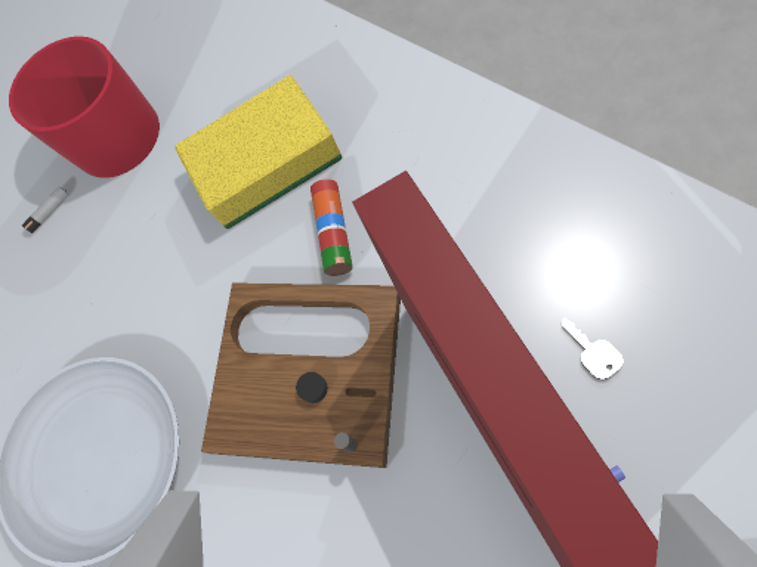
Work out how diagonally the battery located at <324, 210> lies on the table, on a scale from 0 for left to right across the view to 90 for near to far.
80 deg.
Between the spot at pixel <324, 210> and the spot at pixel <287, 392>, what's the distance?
0.132 m.
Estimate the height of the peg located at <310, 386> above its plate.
0.008 m.
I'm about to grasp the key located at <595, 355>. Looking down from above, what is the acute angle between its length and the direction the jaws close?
54 deg.
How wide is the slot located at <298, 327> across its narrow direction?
0.039 m.
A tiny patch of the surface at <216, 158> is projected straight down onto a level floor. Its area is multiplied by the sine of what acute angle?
90 deg.
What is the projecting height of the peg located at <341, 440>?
0.022 m.
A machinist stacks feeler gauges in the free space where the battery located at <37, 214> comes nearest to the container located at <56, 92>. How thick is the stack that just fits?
0.021 m.
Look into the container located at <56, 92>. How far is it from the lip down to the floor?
0.069 m.
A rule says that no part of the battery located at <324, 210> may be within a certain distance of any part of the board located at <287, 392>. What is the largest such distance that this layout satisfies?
0.009 m.
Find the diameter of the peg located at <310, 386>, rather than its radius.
0.019 m.
